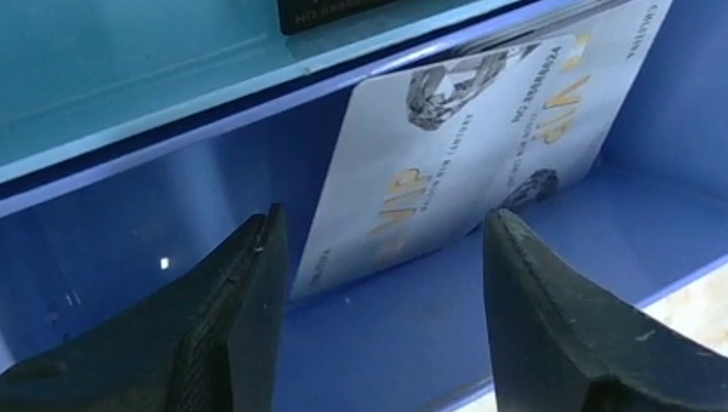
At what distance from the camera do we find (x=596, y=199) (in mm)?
213

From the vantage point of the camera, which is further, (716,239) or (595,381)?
(716,239)

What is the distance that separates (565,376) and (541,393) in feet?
0.043

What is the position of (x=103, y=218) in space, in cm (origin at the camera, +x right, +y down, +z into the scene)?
(-6.6, 0.3, 19.2)

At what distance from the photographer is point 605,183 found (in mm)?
219

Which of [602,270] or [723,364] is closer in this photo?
[723,364]

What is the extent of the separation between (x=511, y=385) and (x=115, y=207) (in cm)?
11.9

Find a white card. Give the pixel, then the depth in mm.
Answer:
[469,148], 176 mm

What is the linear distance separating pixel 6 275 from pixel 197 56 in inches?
3.05

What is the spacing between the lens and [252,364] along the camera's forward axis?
10.7cm

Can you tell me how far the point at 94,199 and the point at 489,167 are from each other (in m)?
0.099

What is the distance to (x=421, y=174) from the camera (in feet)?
0.572

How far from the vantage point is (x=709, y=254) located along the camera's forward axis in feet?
0.577

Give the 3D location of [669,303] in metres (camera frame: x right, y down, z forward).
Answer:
(0.108, 0.034, 0.265)

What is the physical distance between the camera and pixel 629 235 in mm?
192

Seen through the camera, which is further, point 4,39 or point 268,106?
point 4,39

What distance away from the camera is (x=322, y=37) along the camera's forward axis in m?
0.184

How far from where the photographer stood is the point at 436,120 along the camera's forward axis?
157mm
